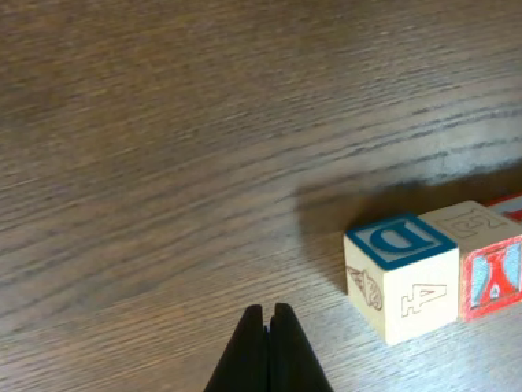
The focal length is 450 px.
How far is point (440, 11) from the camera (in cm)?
15.4
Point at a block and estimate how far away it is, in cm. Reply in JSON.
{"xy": [400, 256], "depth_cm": 14.9}
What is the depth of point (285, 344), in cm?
7.5
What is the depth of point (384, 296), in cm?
14.6
